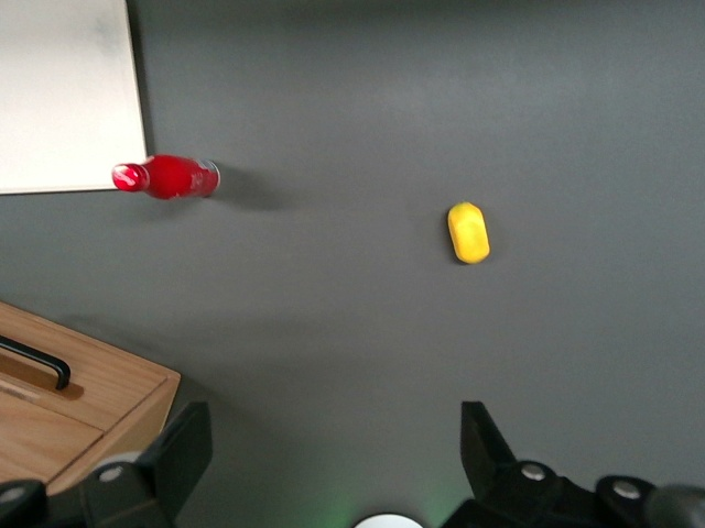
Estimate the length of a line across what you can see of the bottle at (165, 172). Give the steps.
Real size ~ 5.0 cm
Endpoints: (165, 155), (165, 199)
Apparent size = 199 - 155 = 44 px
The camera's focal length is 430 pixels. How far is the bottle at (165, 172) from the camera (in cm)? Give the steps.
Depth = focal length * real size / apparent size = 430 * 5.0 / 44 = 48.9 cm
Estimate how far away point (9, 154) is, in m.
0.588
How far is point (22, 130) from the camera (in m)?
0.582
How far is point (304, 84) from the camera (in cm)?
56.5
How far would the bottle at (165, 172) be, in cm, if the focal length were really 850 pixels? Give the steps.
Depth = focal length * real size / apparent size = 850 * 5.0 / 44 = 96.6 cm
